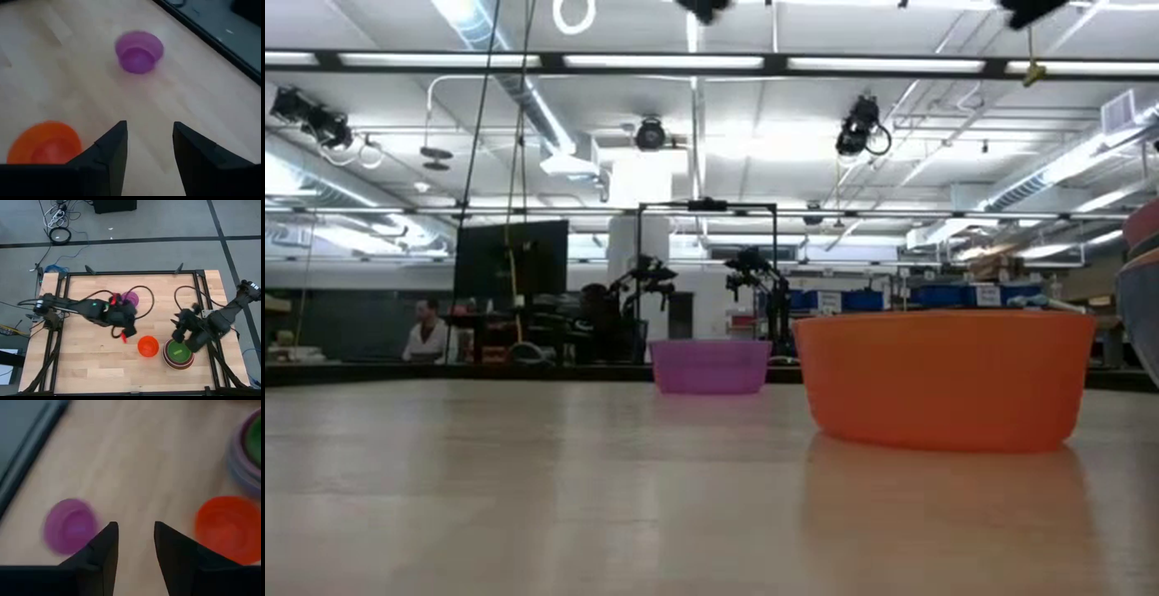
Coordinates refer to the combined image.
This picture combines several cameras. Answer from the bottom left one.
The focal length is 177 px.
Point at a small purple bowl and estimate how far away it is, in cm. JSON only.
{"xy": [70, 525], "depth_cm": 40.4}
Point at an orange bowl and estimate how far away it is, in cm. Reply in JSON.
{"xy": [233, 528], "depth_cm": 33.0}
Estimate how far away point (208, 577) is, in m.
0.052
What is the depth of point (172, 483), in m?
0.387
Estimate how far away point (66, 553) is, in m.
0.366
